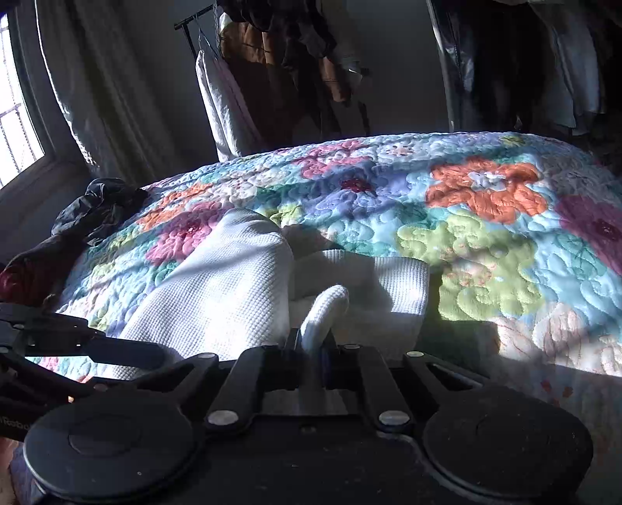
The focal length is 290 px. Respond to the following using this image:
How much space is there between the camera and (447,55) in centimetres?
57.5

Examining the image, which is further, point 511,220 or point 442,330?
point 511,220

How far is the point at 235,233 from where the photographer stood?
26.6 centimetres

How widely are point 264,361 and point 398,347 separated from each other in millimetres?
98

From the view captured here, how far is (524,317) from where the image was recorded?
0.546ft

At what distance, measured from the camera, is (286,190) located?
429 mm

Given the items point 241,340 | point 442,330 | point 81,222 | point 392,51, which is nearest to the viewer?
point 241,340

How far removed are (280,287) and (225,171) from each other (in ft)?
1.587

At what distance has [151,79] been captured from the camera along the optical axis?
962 millimetres

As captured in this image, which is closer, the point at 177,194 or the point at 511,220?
the point at 511,220

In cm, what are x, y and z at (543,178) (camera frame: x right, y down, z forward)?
(32.0, -12.5, 28.2)

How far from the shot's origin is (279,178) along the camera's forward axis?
1.552 ft

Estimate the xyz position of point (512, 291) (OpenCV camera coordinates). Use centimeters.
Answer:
(16.0, 1.7, 18.6)

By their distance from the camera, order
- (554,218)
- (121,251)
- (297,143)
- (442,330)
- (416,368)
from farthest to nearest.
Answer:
(297,143) → (121,251) → (554,218) → (442,330) → (416,368)

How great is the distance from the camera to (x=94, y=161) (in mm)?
907

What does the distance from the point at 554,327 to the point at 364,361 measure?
172mm

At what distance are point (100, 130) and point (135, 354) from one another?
3.912 ft

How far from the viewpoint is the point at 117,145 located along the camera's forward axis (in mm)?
942

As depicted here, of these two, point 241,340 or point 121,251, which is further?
point 121,251

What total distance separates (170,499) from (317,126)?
918mm

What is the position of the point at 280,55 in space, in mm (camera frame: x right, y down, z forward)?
(-79, -628, 677)

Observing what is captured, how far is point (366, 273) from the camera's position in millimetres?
230

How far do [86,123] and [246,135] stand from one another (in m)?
0.727
